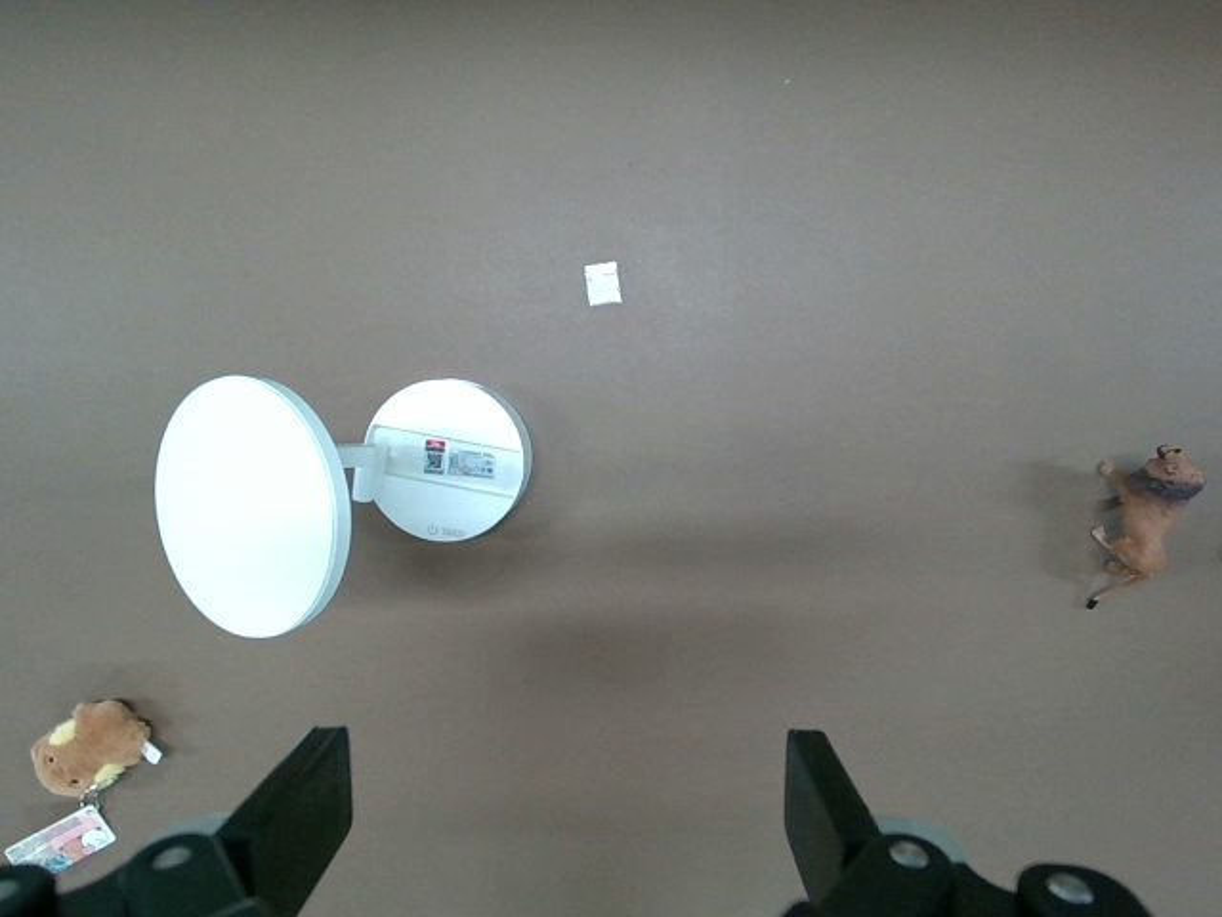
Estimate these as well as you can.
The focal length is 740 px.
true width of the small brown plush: 6 cm
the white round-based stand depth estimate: 53 cm
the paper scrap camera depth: 54 cm
